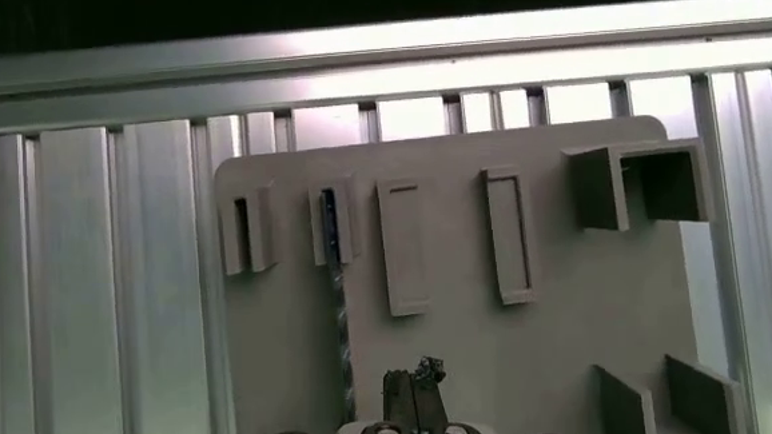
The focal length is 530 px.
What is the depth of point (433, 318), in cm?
23.5
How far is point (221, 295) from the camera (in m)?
0.239
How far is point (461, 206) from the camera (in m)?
0.238
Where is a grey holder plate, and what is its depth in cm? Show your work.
Location: (478, 265)
Edges: (231, 340), (687, 295)
Apparent size = √((687 - 231)² + (340 - 295)²) = 458 px
True size ≈ 20.6 cm
Distance from the camera = focal length · true size / apparent size = 530 · 20.6 / 458 = 23.8 cm
